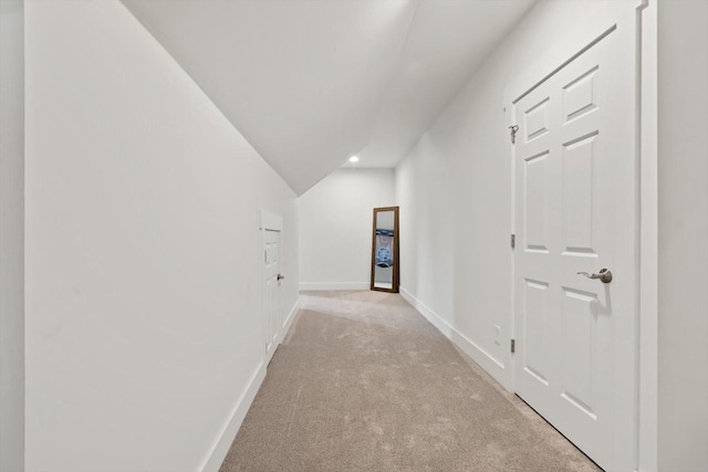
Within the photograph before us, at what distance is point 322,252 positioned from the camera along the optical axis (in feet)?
22.2

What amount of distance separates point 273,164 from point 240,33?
1752 mm

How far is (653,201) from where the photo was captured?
126 cm

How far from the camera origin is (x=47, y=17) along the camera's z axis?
22.6 inches

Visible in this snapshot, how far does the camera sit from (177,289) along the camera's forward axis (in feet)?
3.55

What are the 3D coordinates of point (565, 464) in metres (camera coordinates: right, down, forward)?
(0.92, 0.99, 1.49)

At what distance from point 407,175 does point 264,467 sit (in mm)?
4717

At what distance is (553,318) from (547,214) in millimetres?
554

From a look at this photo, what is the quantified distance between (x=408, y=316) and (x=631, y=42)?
11.8 feet

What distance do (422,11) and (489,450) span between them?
7.77 ft

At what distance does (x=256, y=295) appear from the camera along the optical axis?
2.20 m

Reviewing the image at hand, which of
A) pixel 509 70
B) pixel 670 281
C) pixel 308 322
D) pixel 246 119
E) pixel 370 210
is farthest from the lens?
pixel 370 210

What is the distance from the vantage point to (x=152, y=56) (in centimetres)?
93

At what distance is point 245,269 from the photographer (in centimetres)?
196

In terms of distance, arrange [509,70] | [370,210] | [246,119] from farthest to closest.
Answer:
[370,210] > [509,70] > [246,119]

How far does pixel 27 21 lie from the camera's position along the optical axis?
537mm

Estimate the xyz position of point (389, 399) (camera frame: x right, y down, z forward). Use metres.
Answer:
(0.22, 0.99, 2.08)

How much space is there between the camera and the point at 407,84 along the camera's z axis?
305 centimetres

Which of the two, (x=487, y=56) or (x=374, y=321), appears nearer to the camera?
(x=487, y=56)

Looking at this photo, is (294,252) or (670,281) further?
(294,252)

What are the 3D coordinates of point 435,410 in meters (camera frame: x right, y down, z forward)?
(0.46, 0.99, 1.95)

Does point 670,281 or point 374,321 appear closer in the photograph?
point 670,281

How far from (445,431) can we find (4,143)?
194cm
